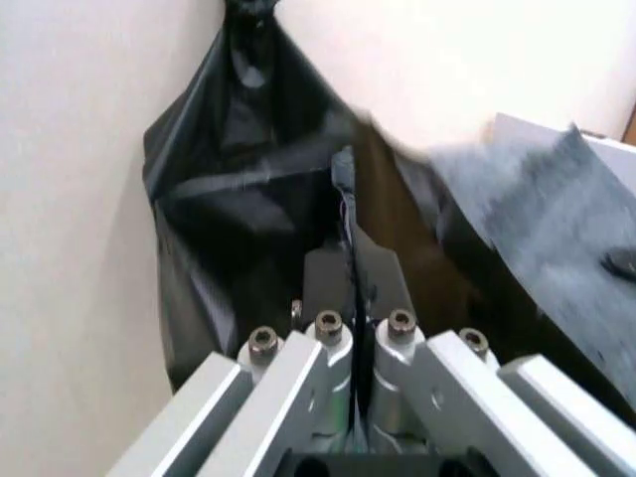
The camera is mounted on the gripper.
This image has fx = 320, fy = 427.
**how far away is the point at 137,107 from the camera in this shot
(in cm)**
It's about 34.3 cm away.

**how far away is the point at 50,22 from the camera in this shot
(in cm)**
It's about 28.3 cm away.

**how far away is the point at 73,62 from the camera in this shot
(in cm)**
It's about 30.0 cm away.

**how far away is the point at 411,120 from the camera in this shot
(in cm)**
It's about 59.5 cm away.

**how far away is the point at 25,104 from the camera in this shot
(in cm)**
It's about 29.1 cm away.

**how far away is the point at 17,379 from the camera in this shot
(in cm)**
It's about 36.2 cm away.

